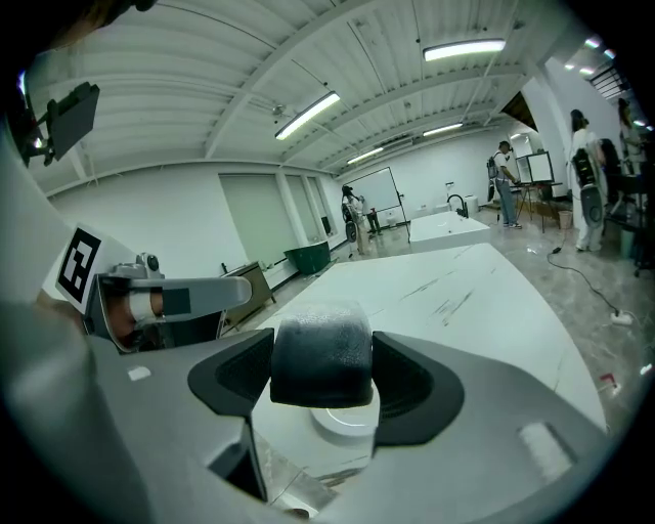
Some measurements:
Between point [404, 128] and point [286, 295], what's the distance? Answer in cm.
about 493.1 cm
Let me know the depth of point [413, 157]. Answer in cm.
about 403.5 cm
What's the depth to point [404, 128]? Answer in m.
about 3.079 m
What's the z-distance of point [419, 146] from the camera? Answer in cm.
about 382.0 cm
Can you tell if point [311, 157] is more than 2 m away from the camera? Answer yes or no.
yes
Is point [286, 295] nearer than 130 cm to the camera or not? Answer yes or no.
no
